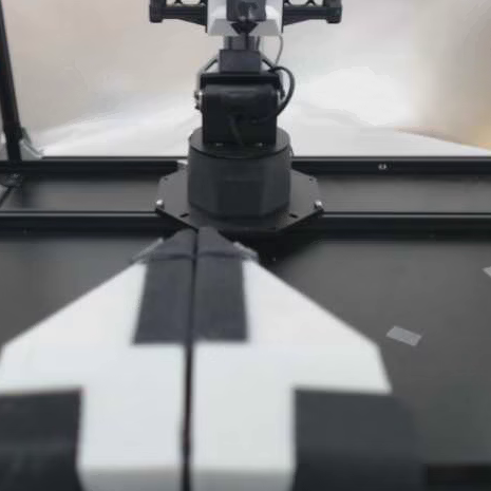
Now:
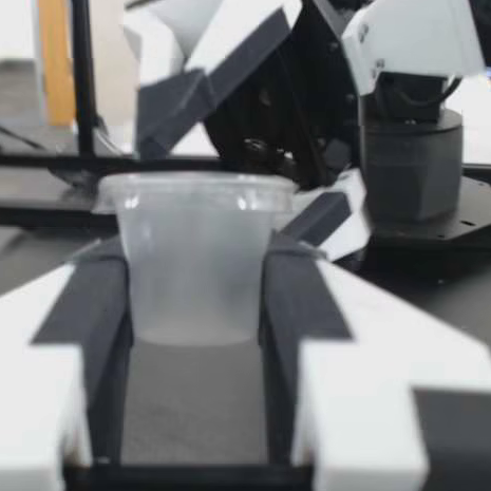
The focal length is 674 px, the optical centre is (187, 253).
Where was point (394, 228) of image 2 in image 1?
[242, 224]
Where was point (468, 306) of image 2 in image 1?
[288, 277]
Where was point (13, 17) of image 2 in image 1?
out of view
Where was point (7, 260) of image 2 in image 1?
out of view
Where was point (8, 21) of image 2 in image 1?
out of view
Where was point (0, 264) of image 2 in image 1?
out of view
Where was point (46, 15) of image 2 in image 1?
out of view
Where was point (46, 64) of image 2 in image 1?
out of view
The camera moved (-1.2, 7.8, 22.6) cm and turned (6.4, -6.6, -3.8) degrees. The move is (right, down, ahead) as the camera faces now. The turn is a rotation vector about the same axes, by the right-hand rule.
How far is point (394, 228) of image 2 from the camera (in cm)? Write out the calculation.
Same point in image 1: (242, 224)
Lens distortion: small
With the camera's turn undone = (242, 224) rotated by (-6.4, 6.6, 3.8) degrees = (321, 306)
Parallax in y = 306 - 228 = 78 px
Pixels from centre = 306 - 253 = 53 px
Depth = (focal length * move down - pixels from centre * move ahead) / parallax = (674 * 7.8 - 53 * 22.6) / 78 = (5257.2 - 1197.8) / 78 = 4059.4 / 78 = 52.0 cm
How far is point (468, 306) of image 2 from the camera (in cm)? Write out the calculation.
Same point in image 1: (288, 277)
Lens distortion: small
With the camera's turn undone = (288, 277) rotated by (-6.4, 6.6, 3.8) degrees = (366, 364)
Parallax in x = 366 - 468 = -102 px
Pixels from centre = 366 - 187 = 179 px
Depth = (focal length * move right - pixels from centre * move ahead) / parallax = (674 * (-1.2) - 179 * 22.6) / (-102) = (-808.8 - 4045.4) / (-102) = -4854.2 / (-102) = 47.6 cm
